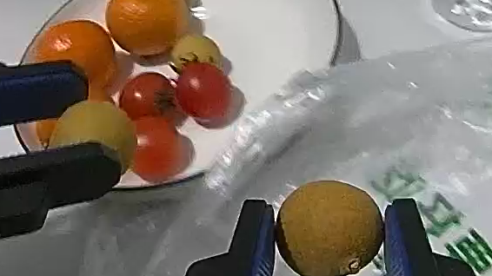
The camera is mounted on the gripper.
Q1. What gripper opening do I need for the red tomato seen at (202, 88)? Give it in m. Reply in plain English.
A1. Somewhere near 0.027 m.

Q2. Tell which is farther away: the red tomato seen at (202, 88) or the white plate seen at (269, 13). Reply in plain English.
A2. the white plate

